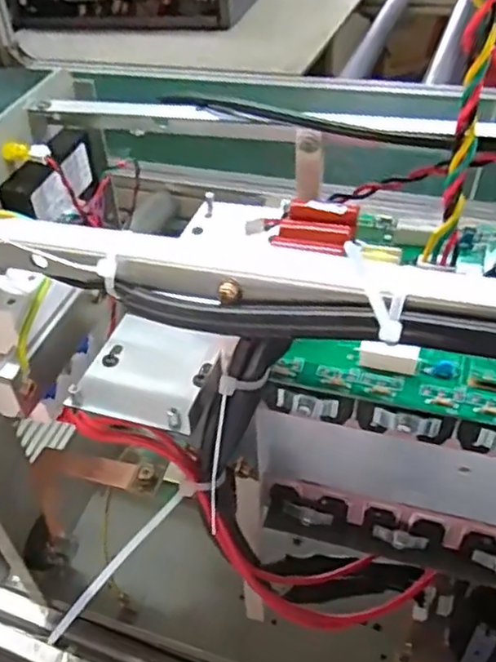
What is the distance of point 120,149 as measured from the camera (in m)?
1.017

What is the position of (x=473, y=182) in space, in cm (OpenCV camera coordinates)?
(29.1, -18.9, 89.2)

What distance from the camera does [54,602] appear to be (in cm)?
43.0

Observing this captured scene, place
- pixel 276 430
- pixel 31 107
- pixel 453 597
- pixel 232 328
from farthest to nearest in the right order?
pixel 276 430, pixel 453 597, pixel 31 107, pixel 232 328

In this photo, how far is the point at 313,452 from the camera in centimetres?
49.8

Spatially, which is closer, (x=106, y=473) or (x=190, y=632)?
(x=106, y=473)

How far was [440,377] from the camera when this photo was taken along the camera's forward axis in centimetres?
25.6

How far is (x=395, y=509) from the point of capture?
0.313 m

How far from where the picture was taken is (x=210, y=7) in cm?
146.9

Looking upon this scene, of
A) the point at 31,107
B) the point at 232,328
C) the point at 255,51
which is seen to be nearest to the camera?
the point at 232,328

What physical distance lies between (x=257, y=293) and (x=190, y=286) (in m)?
0.026

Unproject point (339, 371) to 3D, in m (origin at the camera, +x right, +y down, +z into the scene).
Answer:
(0.036, 0.017, 0.260)

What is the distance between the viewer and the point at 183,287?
24.3cm

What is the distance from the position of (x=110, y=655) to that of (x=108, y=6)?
1573 mm

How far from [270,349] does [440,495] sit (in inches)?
11.00

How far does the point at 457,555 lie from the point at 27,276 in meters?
0.244

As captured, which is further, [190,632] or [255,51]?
[255,51]

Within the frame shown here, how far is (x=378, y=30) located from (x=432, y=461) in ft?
4.122

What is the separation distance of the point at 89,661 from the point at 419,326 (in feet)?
1.186

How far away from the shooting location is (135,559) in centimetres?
44.6

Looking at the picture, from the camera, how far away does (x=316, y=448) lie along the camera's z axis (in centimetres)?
49.8

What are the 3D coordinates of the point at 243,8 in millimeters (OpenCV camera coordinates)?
(-16, -705, 1505)

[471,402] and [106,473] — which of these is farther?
[106,473]
